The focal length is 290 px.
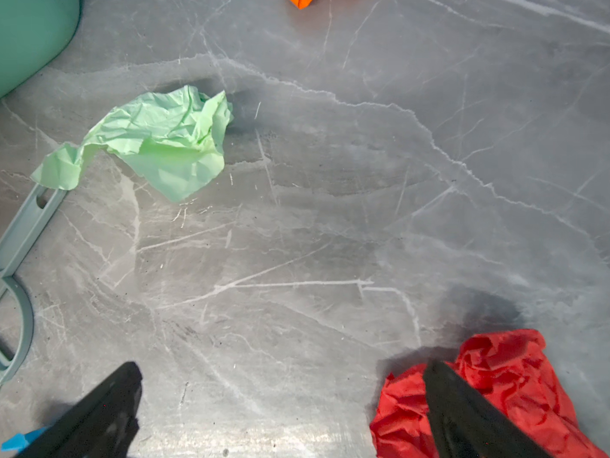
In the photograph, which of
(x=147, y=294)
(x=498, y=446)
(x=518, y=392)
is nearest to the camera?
(x=498, y=446)

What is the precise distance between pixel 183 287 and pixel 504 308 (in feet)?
0.631

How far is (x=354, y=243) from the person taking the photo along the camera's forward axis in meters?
0.182

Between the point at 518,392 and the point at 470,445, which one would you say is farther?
the point at 518,392

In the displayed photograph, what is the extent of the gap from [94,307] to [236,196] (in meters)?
0.121

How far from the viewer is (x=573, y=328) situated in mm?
173

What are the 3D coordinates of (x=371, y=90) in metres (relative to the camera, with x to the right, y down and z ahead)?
(0.043, -0.085, 0.188)

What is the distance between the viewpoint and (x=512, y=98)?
7.17 inches

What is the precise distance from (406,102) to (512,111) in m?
0.062

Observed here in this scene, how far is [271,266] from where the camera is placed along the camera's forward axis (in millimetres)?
184

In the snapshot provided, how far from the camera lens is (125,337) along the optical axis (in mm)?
187

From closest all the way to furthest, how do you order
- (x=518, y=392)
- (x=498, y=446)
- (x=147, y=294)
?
(x=498, y=446)
(x=518, y=392)
(x=147, y=294)

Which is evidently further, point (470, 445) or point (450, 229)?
point (450, 229)

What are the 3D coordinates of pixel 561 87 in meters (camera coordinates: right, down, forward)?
(0.152, -0.080, 0.181)

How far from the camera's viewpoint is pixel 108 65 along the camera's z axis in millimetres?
201

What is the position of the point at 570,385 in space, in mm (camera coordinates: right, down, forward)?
(140, 77, 171)

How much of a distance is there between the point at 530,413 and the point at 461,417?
0.353 ft

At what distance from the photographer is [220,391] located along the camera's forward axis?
7.15 inches

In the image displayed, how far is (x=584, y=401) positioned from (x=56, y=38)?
0.394 meters

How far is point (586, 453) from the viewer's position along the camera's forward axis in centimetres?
15.4

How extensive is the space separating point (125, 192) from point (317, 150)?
13.6cm

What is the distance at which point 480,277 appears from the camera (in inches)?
6.96

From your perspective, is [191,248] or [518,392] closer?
[518,392]
